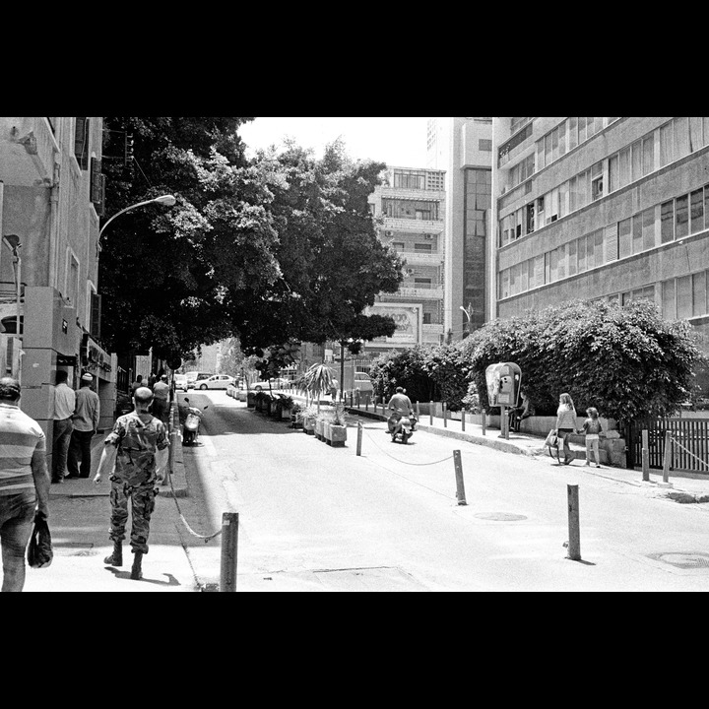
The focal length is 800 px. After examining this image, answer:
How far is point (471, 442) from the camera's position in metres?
24.8

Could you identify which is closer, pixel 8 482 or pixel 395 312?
pixel 8 482

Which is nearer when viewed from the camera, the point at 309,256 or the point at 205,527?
the point at 205,527

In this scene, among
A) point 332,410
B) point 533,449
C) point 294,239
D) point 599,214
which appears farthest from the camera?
point 599,214

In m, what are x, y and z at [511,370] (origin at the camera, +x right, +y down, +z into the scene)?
(4.80, 0.50, 24.53)

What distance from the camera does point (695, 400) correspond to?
73.9ft

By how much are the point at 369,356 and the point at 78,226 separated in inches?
2318

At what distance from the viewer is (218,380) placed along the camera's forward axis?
3012 inches

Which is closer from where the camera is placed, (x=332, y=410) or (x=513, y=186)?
(x=332, y=410)

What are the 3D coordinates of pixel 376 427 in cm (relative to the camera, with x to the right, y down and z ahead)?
(81, 269, 2945)

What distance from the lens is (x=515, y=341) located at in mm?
26234

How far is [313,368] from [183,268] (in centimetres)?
615

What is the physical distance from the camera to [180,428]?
919 inches

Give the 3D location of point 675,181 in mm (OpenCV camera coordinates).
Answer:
(12621, -6805, 31625)

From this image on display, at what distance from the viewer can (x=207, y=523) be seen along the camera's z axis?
11977 mm

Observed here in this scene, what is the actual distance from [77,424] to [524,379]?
15.9 metres

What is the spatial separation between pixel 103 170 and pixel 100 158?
2.62m

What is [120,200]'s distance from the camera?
28062mm

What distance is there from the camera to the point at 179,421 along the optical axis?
27.7 meters

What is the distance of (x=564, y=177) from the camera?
41.6m

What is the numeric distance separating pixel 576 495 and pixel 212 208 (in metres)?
20.8

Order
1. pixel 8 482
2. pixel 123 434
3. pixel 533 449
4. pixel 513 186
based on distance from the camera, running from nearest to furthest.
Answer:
pixel 8 482, pixel 123 434, pixel 533 449, pixel 513 186

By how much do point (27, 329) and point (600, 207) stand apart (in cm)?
3040
